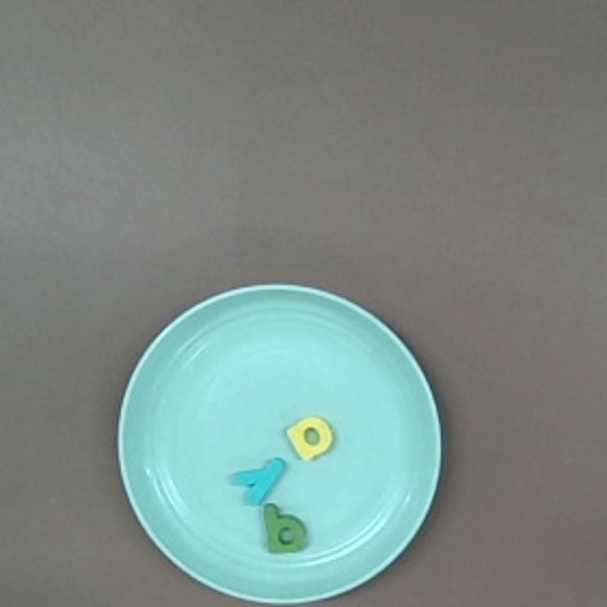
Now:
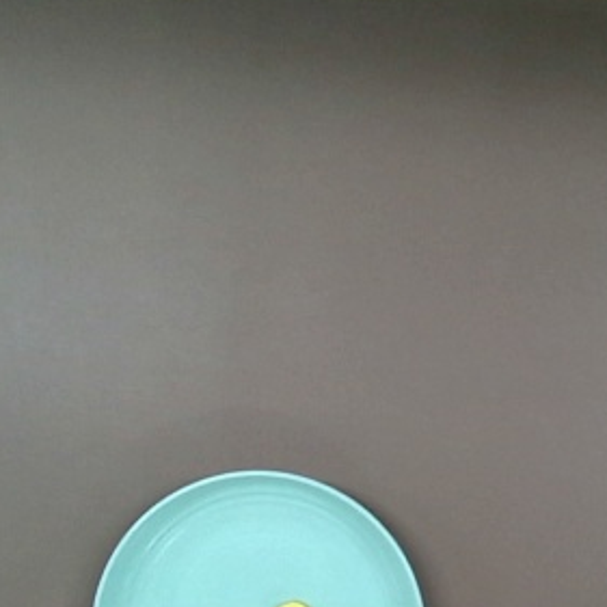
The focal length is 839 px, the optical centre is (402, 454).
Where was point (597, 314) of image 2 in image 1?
out of view
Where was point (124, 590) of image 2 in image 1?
[148, 403]
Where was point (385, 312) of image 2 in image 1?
[404, 125]
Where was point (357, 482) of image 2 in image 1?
[375, 300]
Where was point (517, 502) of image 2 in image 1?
[532, 321]
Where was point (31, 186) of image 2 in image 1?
out of view
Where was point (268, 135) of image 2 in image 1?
out of view
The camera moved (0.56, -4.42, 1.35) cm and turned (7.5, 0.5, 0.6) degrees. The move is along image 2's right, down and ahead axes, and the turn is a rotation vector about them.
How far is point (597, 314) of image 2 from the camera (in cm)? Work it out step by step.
Same point in image 1: out of view, so can't triangulate
Estimated depth: about 51.8 cm
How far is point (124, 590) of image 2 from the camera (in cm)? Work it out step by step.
Same point in image 1: (148, 403)
Lens distortion: small
Corrected for the turn = (148, 403) rotated by (-7.5, -0.5, -0.6) degrees = (140, 516)
Disparity in y = 516 - 590 = -74 px
Pixels from centre = 516 - 454 = 62 px
Depth = (focal length * move down - pixels from centre * move ahead) / disparity = (839 * (-4.42) - 62 * 1.35) / (-74) = (-3708.38 - 83.7) / (-74) = -3792.08 / (-74) = 51.2 cm
